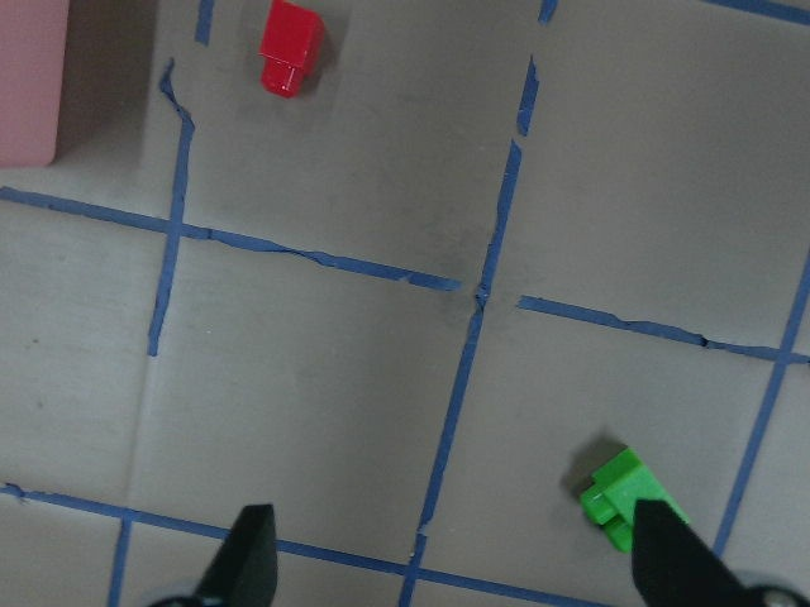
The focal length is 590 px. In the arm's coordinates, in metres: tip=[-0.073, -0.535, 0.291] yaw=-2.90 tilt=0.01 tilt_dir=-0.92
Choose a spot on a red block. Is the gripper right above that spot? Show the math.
Red block: at (294, 32)
Spot straight below the gripper: (426, 339)
Gap right in the picture ≈ -0.083 m
Gap up in the picture ≈ 0.215 m
Picture right, in the arm's axes = (cos(yaw), sin(yaw)) = (cos(-2.90), sin(-2.90)) = (-0.971, -0.239)
Picture up, in the arm's axes = (-sin(yaw), cos(yaw)) = (0.239, -0.971)
Move = gap right · picture right + gap up · picture up = -0.083 · (-0.971, -0.239) + 0.215 · (0.239, -0.971) = (0.132, -0.189) m
New position = tip + move = (-0.073, -0.535) + (0.132, -0.189) = (0.059, -0.724) m
Distance to move = √(0.132² + (-0.189)²) = 0.231 m
Lined up (within 0.02 m)? 0.231 ≥ 0.02, so no
